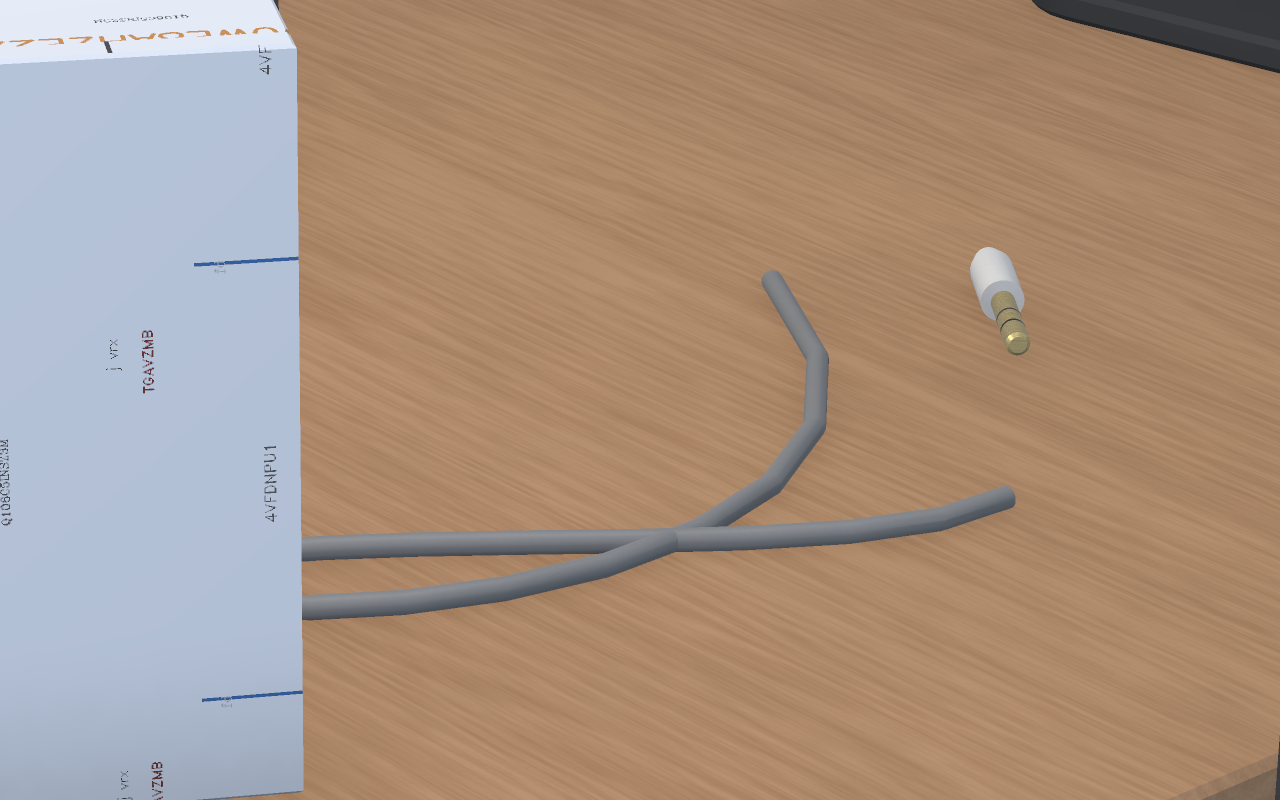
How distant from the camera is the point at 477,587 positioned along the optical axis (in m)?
1.122

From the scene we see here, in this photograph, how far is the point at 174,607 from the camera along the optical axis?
1.016 meters

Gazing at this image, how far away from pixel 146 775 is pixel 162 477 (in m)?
0.067

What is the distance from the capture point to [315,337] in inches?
49.99

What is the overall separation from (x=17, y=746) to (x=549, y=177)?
0.397 metres

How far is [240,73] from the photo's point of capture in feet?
3.197

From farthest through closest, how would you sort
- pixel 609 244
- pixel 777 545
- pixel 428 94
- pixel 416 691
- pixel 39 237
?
pixel 428 94 > pixel 609 244 > pixel 777 545 > pixel 416 691 > pixel 39 237

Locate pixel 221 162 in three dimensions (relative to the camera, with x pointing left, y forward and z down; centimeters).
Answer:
(8.2, 98.1, -4.7)

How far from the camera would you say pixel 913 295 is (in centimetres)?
130.4

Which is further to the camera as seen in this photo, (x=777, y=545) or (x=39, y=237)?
(x=777, y=545)

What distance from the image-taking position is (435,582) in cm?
113.6

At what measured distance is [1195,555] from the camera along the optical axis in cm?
115.7

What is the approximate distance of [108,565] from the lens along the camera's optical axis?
100.9cm

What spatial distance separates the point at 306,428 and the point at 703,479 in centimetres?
10.0

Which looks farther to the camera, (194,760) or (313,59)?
(313,59)

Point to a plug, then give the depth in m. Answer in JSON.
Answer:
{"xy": [1000, 296], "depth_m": 1.281}

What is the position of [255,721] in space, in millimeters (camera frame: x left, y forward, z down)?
(79, 1030, 66)

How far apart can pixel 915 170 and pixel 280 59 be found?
17.34 inches
